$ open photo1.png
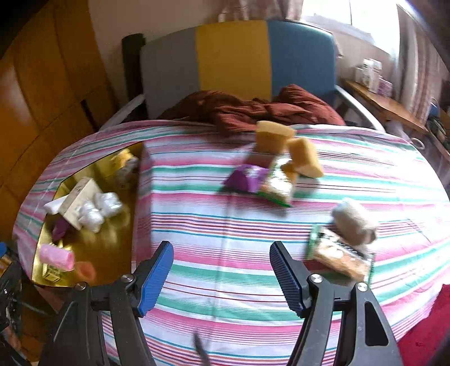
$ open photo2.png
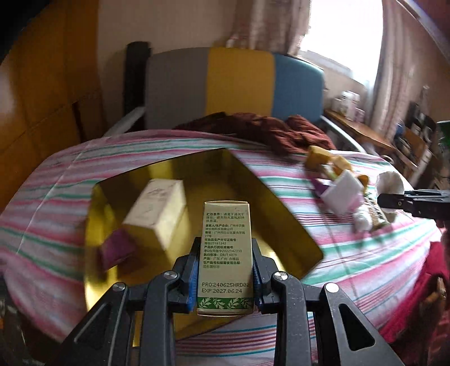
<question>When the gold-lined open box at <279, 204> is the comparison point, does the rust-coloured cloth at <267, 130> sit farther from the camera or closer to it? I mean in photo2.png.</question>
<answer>Farther.</answer>
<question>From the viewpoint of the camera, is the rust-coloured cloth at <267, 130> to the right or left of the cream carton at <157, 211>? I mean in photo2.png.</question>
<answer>Right.</answer>
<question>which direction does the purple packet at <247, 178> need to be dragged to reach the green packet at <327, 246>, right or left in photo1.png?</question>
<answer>Right.</answer>
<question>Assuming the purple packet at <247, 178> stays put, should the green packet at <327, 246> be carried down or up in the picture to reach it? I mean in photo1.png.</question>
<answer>Up.</answer>
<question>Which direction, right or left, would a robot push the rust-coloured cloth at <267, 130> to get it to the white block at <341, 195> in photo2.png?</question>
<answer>Right.</answer>
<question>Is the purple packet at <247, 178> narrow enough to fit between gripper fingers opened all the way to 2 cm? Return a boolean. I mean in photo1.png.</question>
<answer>False</answer>
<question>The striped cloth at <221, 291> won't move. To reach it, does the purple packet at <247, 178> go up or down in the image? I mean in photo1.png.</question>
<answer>Down.</answer>
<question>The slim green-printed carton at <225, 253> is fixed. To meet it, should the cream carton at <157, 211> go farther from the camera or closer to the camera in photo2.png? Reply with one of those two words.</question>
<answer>Closer.</answer>
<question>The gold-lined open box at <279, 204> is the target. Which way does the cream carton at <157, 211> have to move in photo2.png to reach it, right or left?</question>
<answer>Right.</answer>
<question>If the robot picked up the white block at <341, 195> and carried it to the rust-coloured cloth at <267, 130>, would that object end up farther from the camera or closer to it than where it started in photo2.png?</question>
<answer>Farther.</answer>
